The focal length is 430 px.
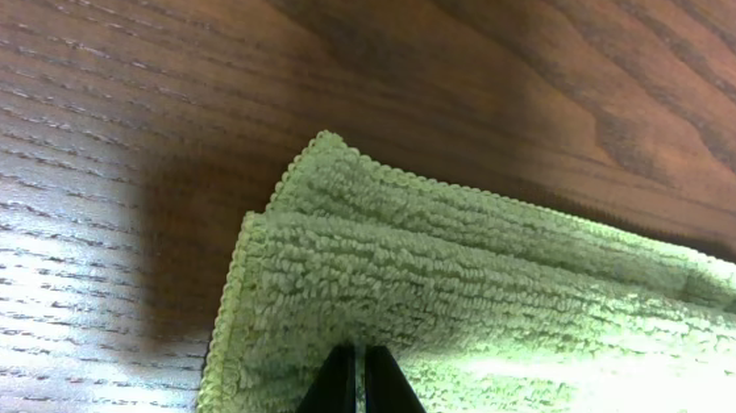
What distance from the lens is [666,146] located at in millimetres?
133

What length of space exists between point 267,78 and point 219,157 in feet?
0.06

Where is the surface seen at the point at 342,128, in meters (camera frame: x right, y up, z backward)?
(-0.006, 0.017, -0.096)

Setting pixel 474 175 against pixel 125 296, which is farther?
pixel 474 175

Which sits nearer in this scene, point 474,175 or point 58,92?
point 58,92

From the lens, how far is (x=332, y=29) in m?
0.09

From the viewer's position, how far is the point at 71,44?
7.5 cm

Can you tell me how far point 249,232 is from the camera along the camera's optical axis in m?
0.09

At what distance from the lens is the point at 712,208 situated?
0.15m

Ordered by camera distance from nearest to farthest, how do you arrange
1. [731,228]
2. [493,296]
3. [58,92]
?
1. [58,92]
2. [493,296]
3. [731,228]

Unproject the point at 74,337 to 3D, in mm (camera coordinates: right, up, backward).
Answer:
(-61, -27, -85)

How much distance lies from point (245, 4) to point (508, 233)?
82 millimetres

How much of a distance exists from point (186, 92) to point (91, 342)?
5.6 centimetres

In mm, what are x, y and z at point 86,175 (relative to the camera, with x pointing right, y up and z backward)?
(-54, 6, -80)

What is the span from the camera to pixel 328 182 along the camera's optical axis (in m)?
0.09

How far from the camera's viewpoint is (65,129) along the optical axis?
0.08m

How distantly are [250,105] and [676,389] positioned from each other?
0.516 feet

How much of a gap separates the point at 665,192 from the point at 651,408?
7.3cm

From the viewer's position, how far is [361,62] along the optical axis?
0.09m

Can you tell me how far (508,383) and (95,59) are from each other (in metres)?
0.12

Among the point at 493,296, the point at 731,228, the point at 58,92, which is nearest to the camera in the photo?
the point at 58,92

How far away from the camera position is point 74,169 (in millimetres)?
79
